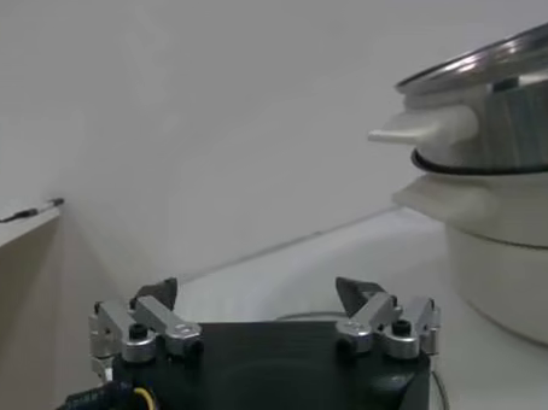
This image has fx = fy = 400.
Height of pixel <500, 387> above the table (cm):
0.0
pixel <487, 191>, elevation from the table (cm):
13.4
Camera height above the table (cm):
24.2
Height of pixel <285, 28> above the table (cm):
34.6
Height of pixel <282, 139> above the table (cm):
17.8
